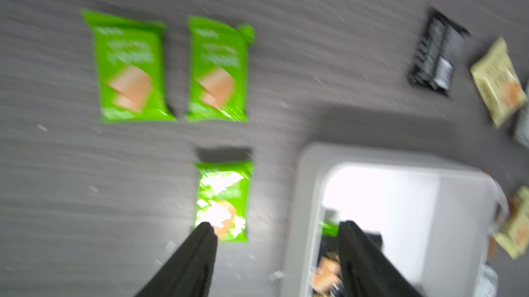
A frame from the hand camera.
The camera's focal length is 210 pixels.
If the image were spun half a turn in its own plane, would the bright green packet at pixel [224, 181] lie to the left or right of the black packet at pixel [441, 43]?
right
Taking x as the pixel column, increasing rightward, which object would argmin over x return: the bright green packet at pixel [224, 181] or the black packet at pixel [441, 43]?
the bright green packet
